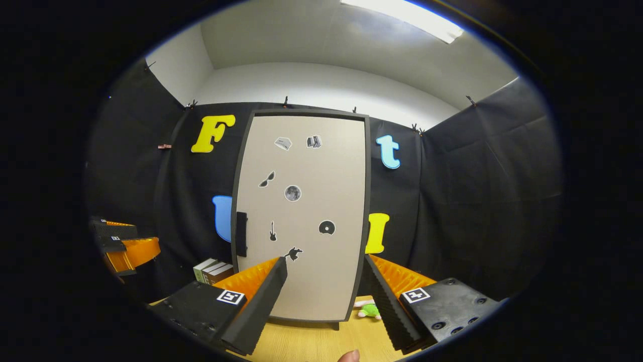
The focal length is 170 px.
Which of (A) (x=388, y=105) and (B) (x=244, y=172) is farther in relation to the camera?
(A) (x=388, y=105)

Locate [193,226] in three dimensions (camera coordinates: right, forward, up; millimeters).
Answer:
(-802, 737, -293)

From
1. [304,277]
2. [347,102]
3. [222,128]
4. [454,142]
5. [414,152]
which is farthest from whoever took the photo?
[347,102]

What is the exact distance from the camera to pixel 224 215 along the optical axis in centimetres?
76.9

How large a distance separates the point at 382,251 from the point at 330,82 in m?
1.918

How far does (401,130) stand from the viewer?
1303 millimetres

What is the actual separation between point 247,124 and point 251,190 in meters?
0.260

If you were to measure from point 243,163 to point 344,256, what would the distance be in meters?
0.438

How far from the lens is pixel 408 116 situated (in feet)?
5.528

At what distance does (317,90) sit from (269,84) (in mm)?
480

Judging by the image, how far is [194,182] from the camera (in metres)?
0.771

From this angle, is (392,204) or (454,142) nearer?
(454,142)

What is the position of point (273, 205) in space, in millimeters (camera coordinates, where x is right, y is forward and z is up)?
(-137, 436, -65)

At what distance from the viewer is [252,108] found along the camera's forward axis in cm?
93.8

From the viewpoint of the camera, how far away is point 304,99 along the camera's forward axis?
1.265m

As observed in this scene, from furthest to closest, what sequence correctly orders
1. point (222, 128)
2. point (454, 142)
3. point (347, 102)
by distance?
point (347, 102), point (222, 128), point (454, 142)

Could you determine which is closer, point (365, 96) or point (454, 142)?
point (454, 142)

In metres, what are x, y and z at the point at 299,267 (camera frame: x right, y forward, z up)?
(-0.067, 0.404, -0.268)

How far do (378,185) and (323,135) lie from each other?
0.894m

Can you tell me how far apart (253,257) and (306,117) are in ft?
1.700

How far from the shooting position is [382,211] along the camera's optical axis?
3.965ft

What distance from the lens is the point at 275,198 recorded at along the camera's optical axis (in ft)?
1.441

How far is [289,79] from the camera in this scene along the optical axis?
1.215 meters
